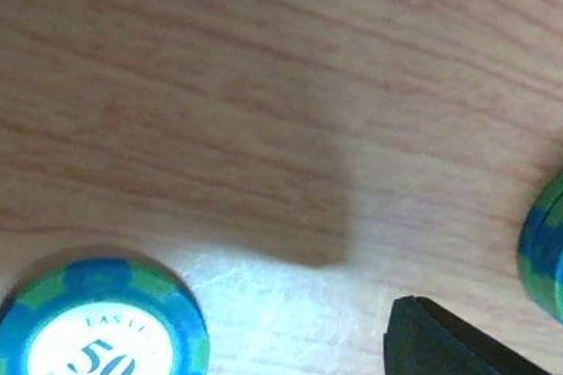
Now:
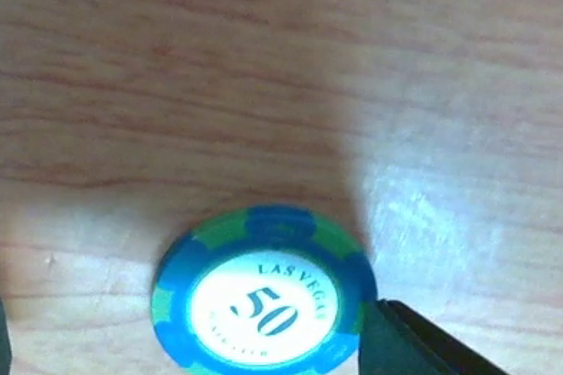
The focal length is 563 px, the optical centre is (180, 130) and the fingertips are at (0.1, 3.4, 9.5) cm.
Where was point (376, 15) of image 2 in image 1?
[296, 96]
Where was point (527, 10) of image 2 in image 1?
[411, 105]
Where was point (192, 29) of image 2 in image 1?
[143, 93]
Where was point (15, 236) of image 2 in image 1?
out of view
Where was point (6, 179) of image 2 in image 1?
out of view
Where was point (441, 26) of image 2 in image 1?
[346, 111]
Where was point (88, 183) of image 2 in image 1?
[25, 229]
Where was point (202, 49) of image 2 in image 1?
[149, 111]
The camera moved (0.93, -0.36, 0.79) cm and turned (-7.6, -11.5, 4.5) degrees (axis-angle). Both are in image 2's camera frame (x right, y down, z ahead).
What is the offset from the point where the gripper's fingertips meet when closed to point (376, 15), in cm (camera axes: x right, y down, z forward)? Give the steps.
In image 1: (296, 96)
Lens distortion: small
Corrected for the turn = (296, 96) rotated by (7.6, 11.5, -4.5) degrees = (418, 0)
Disparity in x = 418 - 376 = 42 px
Pixels from centre = 418 - 180 = 238 px
Depth = (focal length · move right - pixels from centre · move ahead) / disparity = (563 · 0.93 - 238 · 0.79) / 42 = (523.59 - 188.02) / 42 = 335.57 / 42 = 8.0 cm
Right of the camera = (x - centre x) · depth / focal length = (376 - 180) · 8.0 / 563 = 2.8 cm
Down from the camera = (y - centre y) · depth / focal length = (15 - 130) · 8.0 / 563 = -1.6 cm
Offset = (right, down, depth) - fingertips = (2.8, -1.6, 8.0) - (0.1, 3.4, 9.5) = (2.7, -5.0, -1.5) cm
Would closing now pinch that exact spot? no
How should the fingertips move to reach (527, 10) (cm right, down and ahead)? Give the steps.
In image 1: (411, 105)
Lens distortion: small, but the parallax is too slight for a reliable depth
Depth ≈ 8.0 cm
Right of the camera = (x - centre x) · depth / focal length = (527 - 180) · 8.0 / 563 = 4.9 cm
Down from the camera = (y - centre y) · depth / focal length = (10 - 130) · 8.0 / 563 = -1.7 cm
Offset = (right, down, depth) - fingertips = (4.9, -1.7, 8.0) - (0.1, 3.4, 9.5) = (4.8, -5.1, -1.5) cm
Would closing now pinch that exact spot? no
